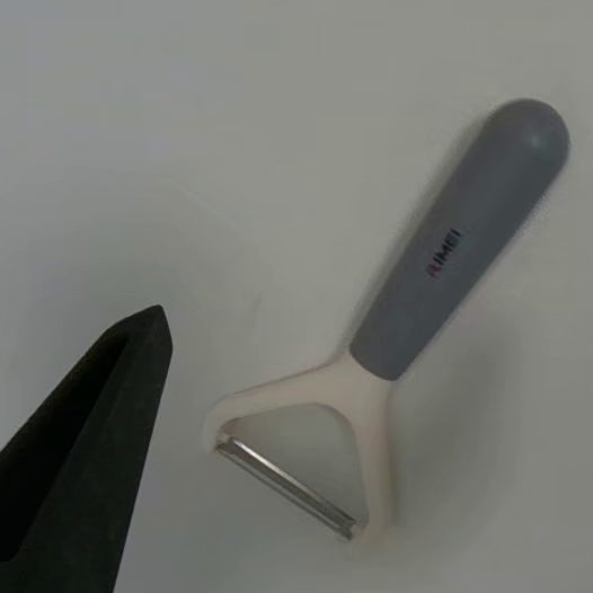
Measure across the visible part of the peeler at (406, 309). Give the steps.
Physical span ≈ 14.1 cm
Endpoints: (281, 495), (546, 105)
Apparent span = sqrt((546 - 281)^2 + (495 - 105)^2) = 472 px
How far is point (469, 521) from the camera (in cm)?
23.0
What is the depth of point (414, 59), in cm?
20.0
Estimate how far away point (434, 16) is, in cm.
19.6
